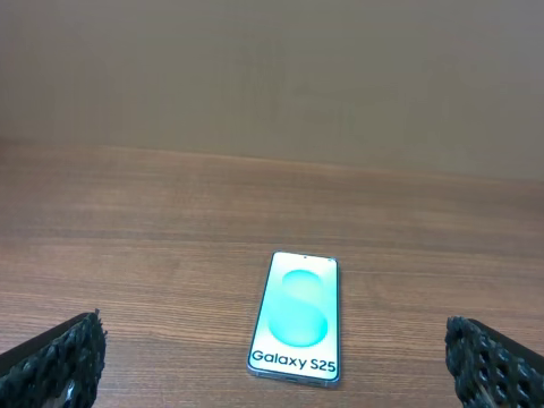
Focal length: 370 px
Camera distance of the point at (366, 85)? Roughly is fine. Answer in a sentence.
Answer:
The depth is 55 centimeters.
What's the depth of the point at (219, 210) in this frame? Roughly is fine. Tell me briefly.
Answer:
Estimated at 46 centimeters.
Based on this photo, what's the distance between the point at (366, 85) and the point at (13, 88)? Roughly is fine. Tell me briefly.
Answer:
roughly 54 centimeters
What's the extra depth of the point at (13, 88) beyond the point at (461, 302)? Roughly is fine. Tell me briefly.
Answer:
21 centimeters.
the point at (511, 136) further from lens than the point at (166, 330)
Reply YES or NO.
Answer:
YES
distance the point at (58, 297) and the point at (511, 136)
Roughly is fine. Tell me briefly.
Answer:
roughly 67 centimeters
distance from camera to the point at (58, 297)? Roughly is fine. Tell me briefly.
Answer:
32 centimeters.
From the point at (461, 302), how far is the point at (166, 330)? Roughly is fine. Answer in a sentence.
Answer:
I'd say 28 centimeters.
